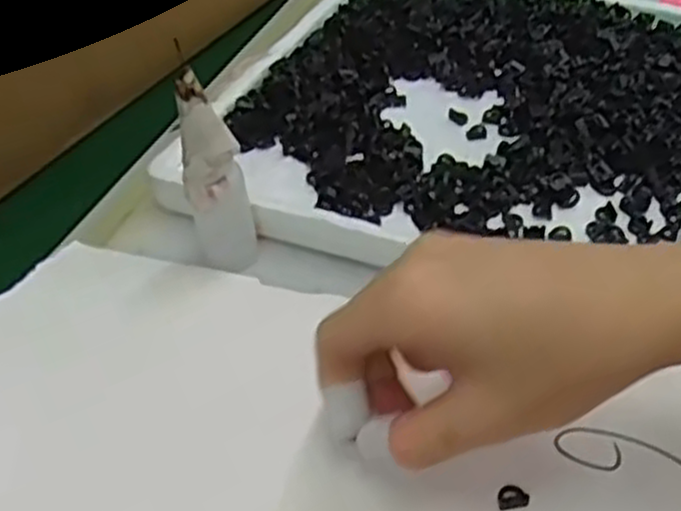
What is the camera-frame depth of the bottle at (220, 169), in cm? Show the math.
Edge pixels: (176, 38), (222, 268)
Actual span across the line of sight ≈ 9.7 cm
Span in pixels = √((222 − 176)² + (268 − 38)²) = 235 px
Focal length ≈ 790 px
Distance = focal length × actual span / span in pixels = 790 × 9.7 / 235 = 32.6 cm
